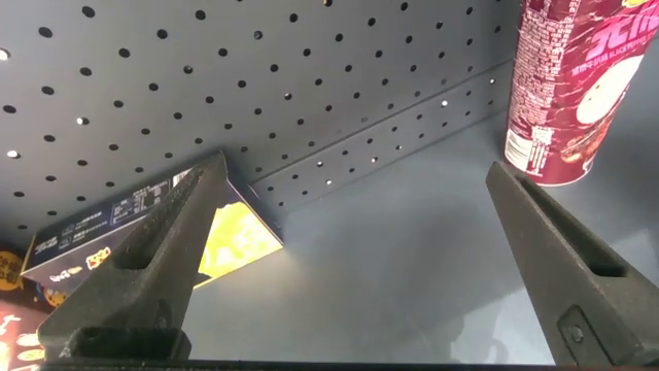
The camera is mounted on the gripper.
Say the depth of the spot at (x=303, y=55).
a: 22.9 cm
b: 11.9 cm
a
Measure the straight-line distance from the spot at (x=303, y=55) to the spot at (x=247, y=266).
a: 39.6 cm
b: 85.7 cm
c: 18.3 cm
c
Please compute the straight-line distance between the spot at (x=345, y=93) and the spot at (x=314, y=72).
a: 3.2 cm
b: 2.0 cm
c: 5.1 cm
a
